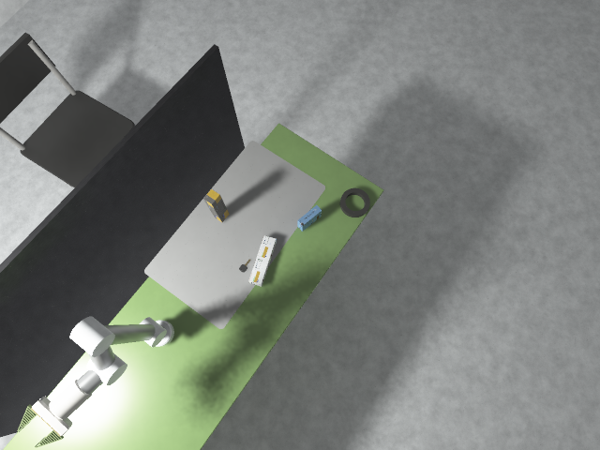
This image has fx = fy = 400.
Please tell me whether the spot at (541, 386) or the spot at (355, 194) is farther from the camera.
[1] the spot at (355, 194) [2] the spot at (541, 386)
[2] the spot at (541, 386)
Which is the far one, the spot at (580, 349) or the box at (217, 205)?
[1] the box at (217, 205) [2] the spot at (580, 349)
[2] the spot at (580, 349)
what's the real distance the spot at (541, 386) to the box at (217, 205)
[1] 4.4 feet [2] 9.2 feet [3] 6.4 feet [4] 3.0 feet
[3] 6.4 feet
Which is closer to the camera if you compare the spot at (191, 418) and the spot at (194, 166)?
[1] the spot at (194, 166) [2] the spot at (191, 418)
[2] the spot at (191, 418)
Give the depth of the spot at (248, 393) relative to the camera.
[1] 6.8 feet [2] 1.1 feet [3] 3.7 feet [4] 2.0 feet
[1] 6.8 feet
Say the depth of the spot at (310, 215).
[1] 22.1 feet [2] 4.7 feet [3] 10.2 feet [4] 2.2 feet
[2] 4.7 feet
